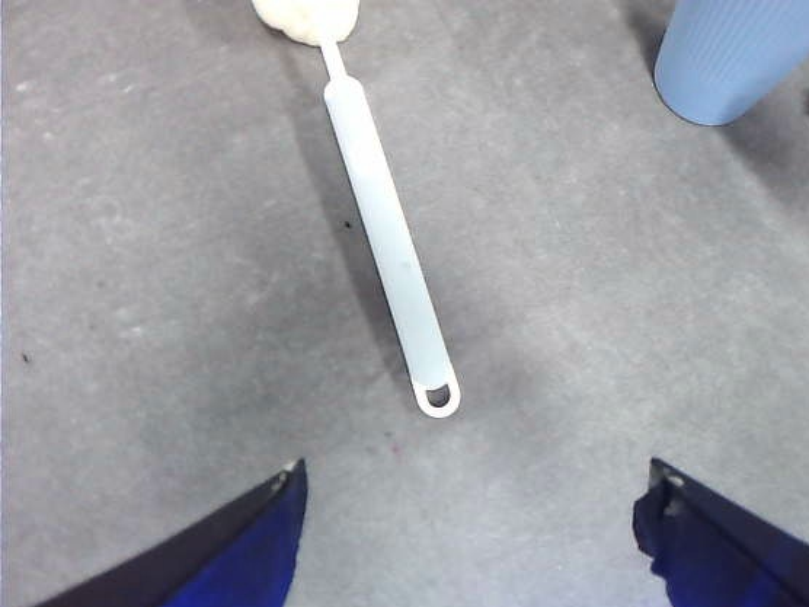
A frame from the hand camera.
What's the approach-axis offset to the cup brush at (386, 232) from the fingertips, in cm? 18.3
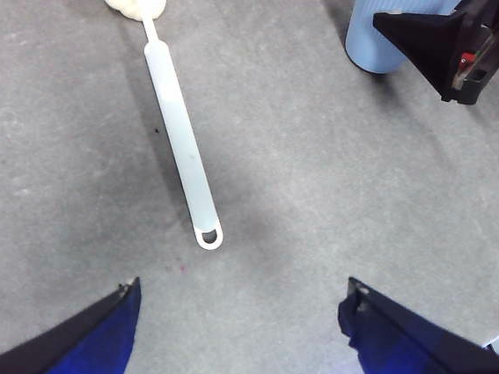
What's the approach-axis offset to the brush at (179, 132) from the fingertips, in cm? 18.4
